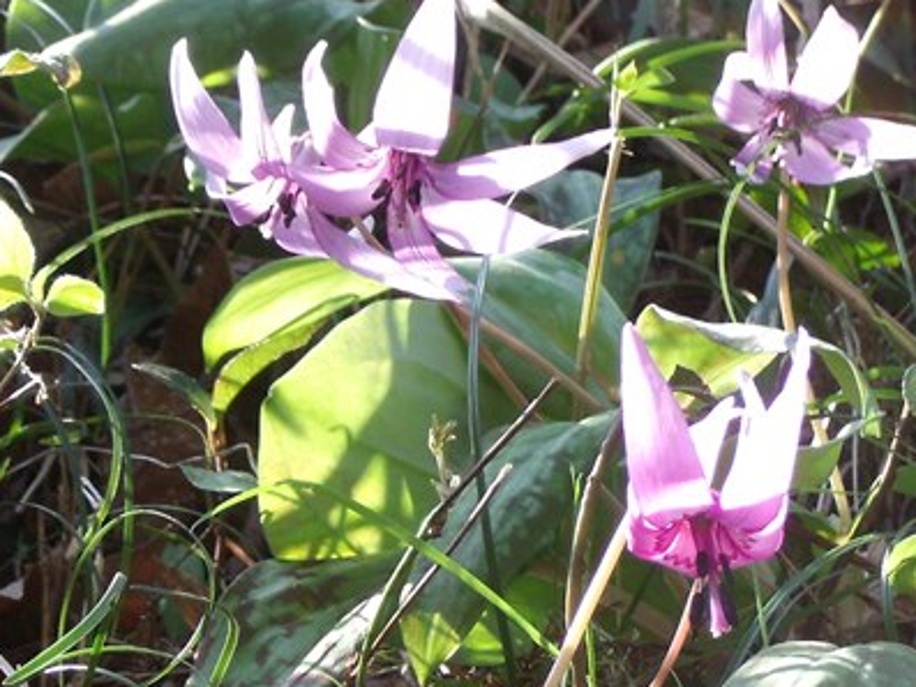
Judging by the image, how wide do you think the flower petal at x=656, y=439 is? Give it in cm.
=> 1.0 centimeters
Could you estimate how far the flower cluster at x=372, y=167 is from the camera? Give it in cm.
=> 57.8 centimeters
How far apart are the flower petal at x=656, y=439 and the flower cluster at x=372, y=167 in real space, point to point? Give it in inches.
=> 3.8 inches
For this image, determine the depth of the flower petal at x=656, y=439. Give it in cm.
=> 51.6 centimeters
